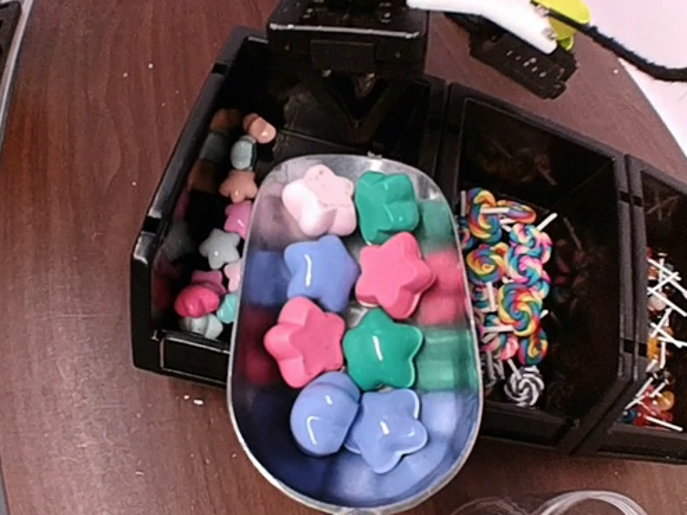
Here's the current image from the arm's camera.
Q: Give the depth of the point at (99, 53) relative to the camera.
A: Looks like 34.5 cm.
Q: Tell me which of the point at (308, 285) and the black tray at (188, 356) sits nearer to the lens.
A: Pretty sure it's the point at (308, 285).
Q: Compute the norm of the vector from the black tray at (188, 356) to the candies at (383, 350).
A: My estimate is 12.7 cm.
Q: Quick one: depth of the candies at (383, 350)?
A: Approximately 10.9 cm.
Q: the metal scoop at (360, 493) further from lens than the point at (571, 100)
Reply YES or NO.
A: NO
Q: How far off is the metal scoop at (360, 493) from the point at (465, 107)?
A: Roughly 21.3 cm in a straight line.
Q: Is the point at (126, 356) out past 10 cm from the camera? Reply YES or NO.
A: YES
